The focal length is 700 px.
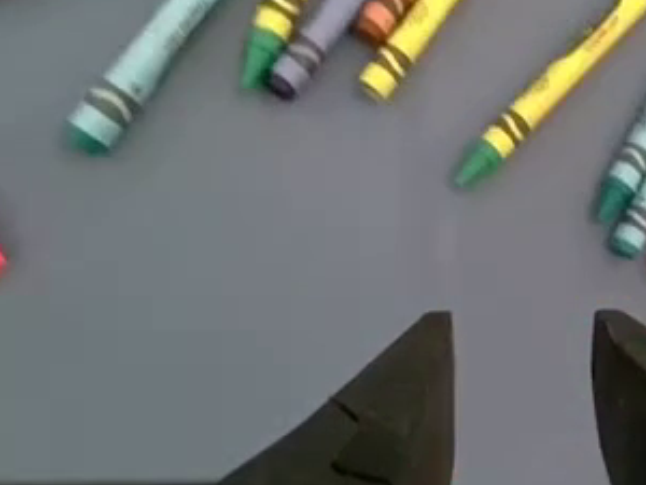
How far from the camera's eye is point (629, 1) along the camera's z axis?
0.595ft

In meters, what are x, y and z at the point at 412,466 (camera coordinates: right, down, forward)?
(0.008, 0.020, 0.064)

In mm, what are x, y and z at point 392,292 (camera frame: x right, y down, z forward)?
(18, 13, 180)

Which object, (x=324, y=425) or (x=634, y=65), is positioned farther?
(x=634, y=65)

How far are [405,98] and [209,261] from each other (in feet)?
0.205

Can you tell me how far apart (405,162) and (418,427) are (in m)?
0.117

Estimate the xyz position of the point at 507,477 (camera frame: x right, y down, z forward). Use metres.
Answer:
(0.050, 0.064, 0.187)

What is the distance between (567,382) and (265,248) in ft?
0.298

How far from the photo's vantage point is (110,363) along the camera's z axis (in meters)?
0.170

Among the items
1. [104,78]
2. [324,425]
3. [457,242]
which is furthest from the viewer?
[457,242]

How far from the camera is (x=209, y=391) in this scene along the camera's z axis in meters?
0.174

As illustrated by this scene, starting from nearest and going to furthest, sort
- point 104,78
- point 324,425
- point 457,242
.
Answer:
point 324,425, point 104,78, point 457,242

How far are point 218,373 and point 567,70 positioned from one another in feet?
0.384

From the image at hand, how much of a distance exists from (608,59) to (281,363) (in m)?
0.122

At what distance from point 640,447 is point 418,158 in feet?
0.365

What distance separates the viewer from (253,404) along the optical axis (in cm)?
17.5

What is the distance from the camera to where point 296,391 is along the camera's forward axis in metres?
0.177

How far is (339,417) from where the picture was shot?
0.073 m

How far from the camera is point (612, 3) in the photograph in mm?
187

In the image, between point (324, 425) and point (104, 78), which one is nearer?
point (324, 425)

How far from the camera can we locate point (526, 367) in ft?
0.615

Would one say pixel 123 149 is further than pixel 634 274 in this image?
No

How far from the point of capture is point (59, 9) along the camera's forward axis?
0.541ft
